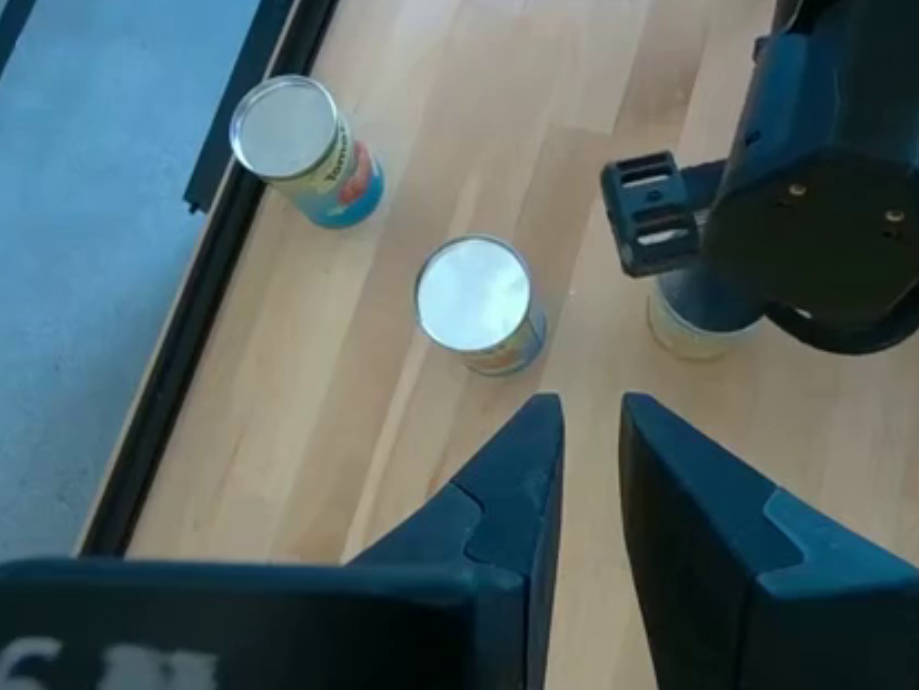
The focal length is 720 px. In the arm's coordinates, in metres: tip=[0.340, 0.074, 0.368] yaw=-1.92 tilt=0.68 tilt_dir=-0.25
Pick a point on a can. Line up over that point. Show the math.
Can: pixel (299, 148)
Going straight down, the gripper lands at: (589, 517)
Error right in the image ≈ -0.170 m
Error up in the image ≈ 0.215 m
Image right, in the arm's axes = (cos(yaw), sin(yaw)) = (cos(-1.92), sin(-1.92)) = (-0.342, -0.940)
Image up, in the arm's axes = (-sin(yaw), cos(yaw)) = (0.940, -0.342)
Move = error right × image right + error up × image up = -0.170 × (-0.342, -0.940) + 0.215 × (0.940, -0.342) = (0.260, 0.086) m
Goal = tip + move = (0.340, 0.074) + (0.260, 0.086) = (0.600, 0.160) m
Distance to move = √(0.260² + 0.086²) = 0.274 m
Lined up to begin with (within 0.02 m)? 0.274 ≥ 0.02, so no
